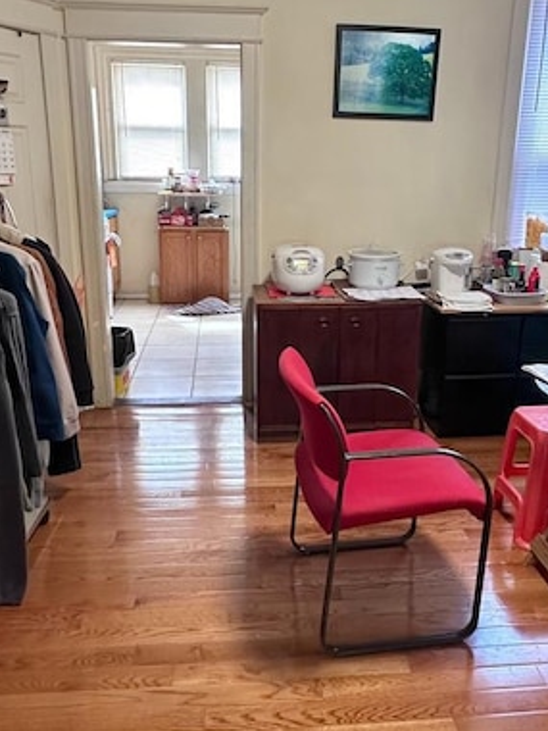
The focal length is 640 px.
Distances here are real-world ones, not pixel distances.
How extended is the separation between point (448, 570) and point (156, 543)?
1.10 metres

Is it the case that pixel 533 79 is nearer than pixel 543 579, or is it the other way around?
pixel 543 579

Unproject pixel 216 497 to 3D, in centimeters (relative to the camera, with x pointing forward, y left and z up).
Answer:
(283, 25, -58)

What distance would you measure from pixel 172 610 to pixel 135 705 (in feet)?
1.27

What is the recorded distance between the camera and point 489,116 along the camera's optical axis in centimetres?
356

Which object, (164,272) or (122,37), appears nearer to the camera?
(122,37)

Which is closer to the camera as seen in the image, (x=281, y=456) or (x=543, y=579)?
(x=543, y=579)

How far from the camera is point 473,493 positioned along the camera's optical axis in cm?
190

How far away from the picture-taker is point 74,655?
6.36 feet

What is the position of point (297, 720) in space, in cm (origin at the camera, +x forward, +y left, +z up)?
(170, -6, -93)

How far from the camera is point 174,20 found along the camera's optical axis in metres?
3.29

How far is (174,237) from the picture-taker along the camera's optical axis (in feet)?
21.1

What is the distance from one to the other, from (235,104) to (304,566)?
5.81 meters

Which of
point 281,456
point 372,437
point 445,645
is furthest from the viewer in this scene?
point 281,456

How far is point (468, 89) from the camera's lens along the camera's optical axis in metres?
3.51

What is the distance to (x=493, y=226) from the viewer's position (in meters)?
3.74

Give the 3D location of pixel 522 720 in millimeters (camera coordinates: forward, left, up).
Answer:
(1689, -661, -938)

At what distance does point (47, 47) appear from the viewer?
3.26 metres

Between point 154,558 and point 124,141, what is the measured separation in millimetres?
5458

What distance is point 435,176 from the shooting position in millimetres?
3645

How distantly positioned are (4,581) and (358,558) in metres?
1.22

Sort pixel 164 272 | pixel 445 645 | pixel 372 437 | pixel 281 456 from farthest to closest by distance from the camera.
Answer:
1. pixel 164 272
2. pixel 281 456
3. pixel 372 437
4. pixel 445 645

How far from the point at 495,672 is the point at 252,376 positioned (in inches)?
86.4
